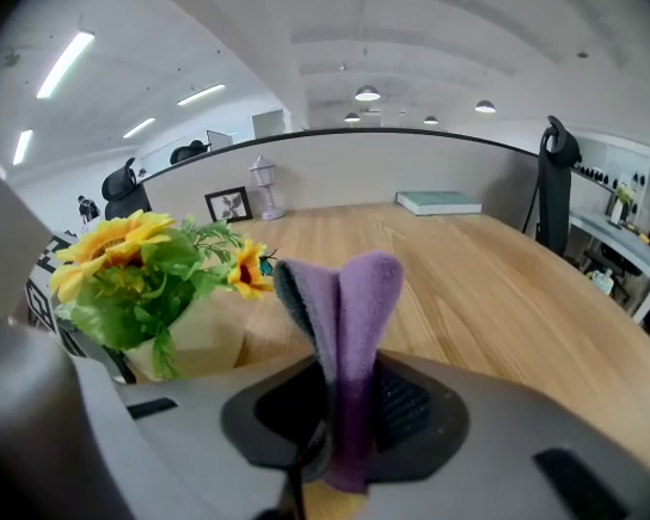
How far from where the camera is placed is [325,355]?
0.274 ft

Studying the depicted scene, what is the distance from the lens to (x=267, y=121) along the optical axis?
3.75 meters

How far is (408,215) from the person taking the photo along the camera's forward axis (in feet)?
1.52

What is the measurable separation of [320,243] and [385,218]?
0.679ft

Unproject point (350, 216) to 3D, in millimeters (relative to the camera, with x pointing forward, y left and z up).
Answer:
(497, -72, 122)

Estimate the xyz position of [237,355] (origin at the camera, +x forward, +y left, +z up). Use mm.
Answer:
(168, 93, -99)

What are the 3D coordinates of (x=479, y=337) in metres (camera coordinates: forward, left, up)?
(0.139, -0.159, -0.083)

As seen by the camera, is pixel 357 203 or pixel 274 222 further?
pixel 357 203

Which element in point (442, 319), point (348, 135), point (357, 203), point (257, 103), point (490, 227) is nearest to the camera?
point (442, 319)

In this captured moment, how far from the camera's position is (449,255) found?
0.27 meters

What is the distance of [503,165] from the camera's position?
0.49 meters

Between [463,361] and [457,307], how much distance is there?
0.239 ft

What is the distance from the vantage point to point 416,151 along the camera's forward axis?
0.51 metres

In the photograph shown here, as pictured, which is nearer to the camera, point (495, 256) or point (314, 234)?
point (495, 256)

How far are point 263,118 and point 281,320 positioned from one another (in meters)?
5.22

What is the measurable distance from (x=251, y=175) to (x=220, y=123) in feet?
16.71

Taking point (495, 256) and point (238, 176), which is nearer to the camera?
point (495, 256)

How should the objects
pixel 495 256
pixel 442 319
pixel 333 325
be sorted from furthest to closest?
pixel 495 256, pixel 442 319, pixel 333 325

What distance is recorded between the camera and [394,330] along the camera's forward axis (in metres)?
0.17

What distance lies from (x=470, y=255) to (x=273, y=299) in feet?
1.12

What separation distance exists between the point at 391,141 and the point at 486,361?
61.8 centimetres

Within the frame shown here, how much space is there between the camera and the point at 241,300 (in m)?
0.25

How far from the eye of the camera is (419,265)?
0.26m
